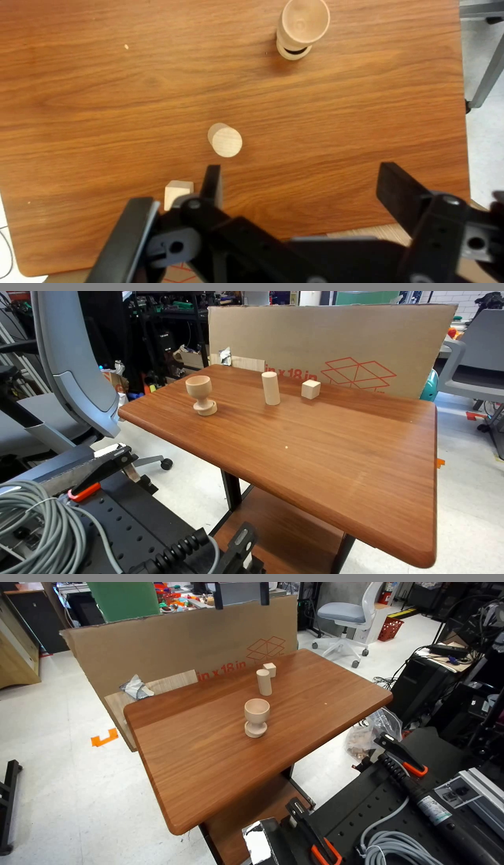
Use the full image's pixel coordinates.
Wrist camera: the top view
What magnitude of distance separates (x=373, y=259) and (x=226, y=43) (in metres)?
0.303

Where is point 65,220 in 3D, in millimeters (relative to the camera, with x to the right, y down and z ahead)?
(-229, 98, 356)

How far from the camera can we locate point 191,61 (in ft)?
1.118

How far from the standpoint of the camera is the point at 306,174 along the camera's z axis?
14.13 inches

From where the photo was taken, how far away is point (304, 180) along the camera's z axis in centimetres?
36.0

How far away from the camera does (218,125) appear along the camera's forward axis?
0.335 meters

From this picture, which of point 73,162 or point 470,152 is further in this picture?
point 470,152

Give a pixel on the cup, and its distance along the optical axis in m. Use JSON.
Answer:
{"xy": [304, 24], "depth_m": 0.276}

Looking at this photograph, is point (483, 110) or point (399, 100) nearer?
point (399, 100)

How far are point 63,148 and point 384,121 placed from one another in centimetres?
39.0

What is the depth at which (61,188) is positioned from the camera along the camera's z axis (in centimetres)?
35.2

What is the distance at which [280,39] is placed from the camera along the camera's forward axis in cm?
30.7

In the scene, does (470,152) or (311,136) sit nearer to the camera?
(311,136)

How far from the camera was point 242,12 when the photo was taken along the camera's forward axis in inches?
13.28

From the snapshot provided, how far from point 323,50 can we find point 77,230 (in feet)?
1.223

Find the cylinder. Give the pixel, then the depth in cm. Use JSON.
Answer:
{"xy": [227, 142], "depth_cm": 29.0}

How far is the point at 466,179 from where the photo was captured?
1.204ft

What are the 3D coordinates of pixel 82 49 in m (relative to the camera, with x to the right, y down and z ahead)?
(-0.196, -0.106, 0.336)

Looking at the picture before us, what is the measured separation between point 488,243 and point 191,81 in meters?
0.304
